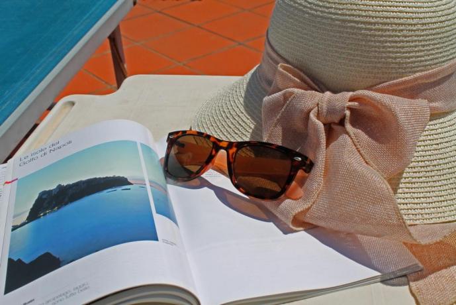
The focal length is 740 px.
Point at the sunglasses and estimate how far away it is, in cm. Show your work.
Position in the image: (241, 162)
Edge pixels: (167, 150), (308, 172)
Size in the image = sqrt((308 - 167)^2 + (172 - 150)^2) = 143 px
Actual size ≈ 13.6 cm
Depth = focal length * actual size / size in the image = 740 * 13.6 / 143 = 70.4 cm
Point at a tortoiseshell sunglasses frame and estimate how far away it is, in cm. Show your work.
Position in the image: (231, 156)
Edge pixels: (166, 148), (310, 170)
Size in the image = sqrt((310 - 166)^2 + (170 - 148)^2) = 146 px
Actual size ≈ 13.9 cm
Depth = focal length * actual size / size in the image = 740 * 13.9 / 146 = 70.5 cm
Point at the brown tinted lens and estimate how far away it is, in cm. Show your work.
Position in the image: (261, 170)
Edge pixels: (234, 161), (287, 179)
Size in the image = sqrt((287 - 234)^2 + (179 - 161)^2) = 56 px
Actual size ≈ 5.2 cm
Depth = focal length * actual size / size in the image = 740 * 5.2 / 56 = 68.7 cm
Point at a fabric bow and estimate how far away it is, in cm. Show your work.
Position in the image: (344, 151)
Edge pixels: (284, 63), (402, 240)
Size in the image = sqrt((402 - 284)^2 + (240 - 63)^2) = 213 px
Actual size ≈ 18.6 cm
Depth = focal length * actual size / size in the image = 740 * 18.6 / 213 = 64.6 cm
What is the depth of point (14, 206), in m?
0.701
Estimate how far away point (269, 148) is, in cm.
68.2
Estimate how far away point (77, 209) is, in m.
0.661
